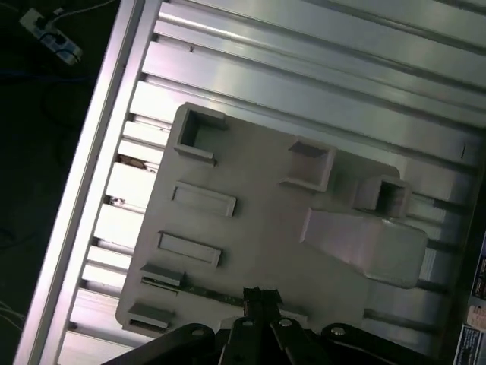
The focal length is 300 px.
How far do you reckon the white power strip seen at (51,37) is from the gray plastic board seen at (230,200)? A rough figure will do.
118 cm
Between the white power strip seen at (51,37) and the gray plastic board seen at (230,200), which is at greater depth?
the white power strip
